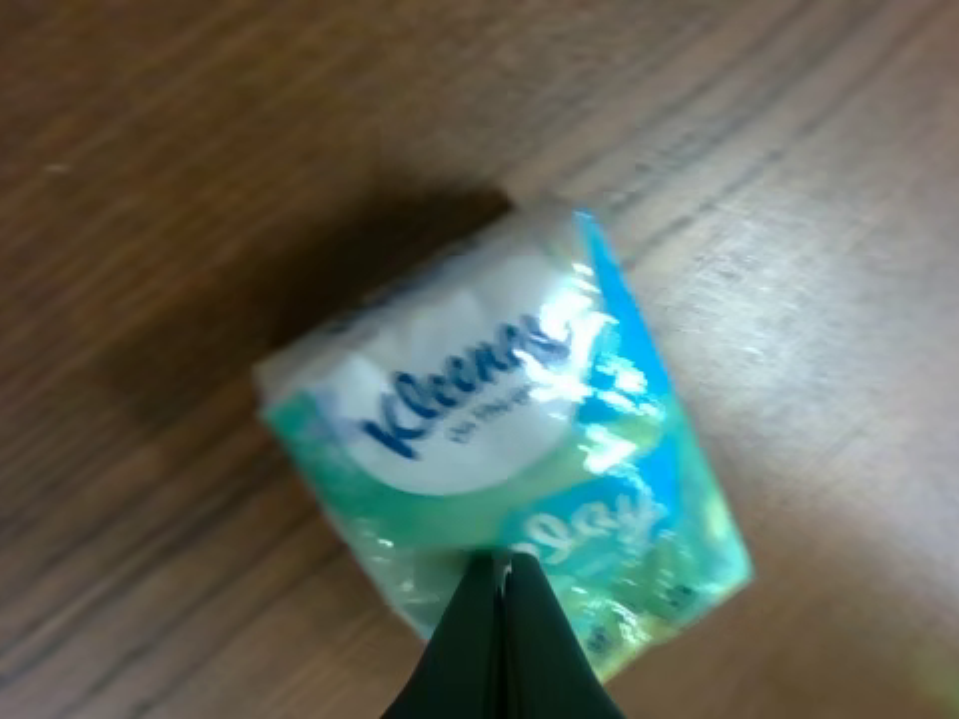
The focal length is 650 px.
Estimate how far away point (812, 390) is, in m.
0.147
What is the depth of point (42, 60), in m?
0.083
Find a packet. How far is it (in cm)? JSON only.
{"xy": [474, 412], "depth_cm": 8.6}
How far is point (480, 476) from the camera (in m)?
0.088
